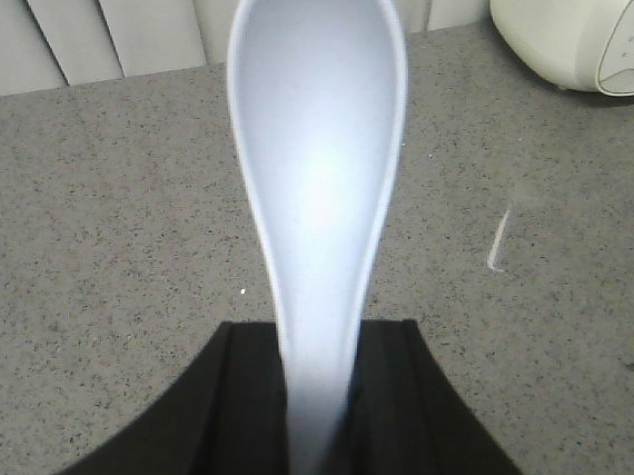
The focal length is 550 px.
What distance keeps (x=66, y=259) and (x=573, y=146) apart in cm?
47.8

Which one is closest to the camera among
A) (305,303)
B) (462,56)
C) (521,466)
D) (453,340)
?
(305,303)

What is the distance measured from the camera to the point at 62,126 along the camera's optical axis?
564mm

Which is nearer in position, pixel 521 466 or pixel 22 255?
pixel 521 466

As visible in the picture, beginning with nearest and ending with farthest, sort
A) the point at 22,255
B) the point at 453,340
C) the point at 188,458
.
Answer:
1. the point at 188,458
2. the point at 453,340
3. the point at 22,255

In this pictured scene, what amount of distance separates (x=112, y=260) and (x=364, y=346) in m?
0.404

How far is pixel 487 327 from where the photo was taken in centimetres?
42.3

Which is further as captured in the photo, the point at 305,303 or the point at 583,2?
the point at 583,2

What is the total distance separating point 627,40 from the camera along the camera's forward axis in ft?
1.608

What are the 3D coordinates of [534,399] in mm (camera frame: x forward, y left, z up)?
(390, -152, -114)

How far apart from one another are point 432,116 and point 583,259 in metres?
0.206

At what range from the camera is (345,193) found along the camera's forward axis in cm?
11.7

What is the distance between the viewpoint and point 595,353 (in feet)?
1.343

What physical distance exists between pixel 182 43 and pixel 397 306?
37.6 cm

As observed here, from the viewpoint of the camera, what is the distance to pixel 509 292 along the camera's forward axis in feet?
1.449

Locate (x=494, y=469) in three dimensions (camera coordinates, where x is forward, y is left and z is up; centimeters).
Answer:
(7.3, -2.3, -3.0)

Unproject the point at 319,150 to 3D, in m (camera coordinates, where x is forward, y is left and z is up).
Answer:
(0.119, -0.001, 0.019)

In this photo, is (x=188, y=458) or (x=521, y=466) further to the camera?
(x=521, y=466)

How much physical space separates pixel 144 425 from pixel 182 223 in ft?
1.389

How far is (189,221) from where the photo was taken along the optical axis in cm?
48.8

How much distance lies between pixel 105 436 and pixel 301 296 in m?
0.334

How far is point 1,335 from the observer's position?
42.6 centimetres

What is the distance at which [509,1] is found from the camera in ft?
1.871
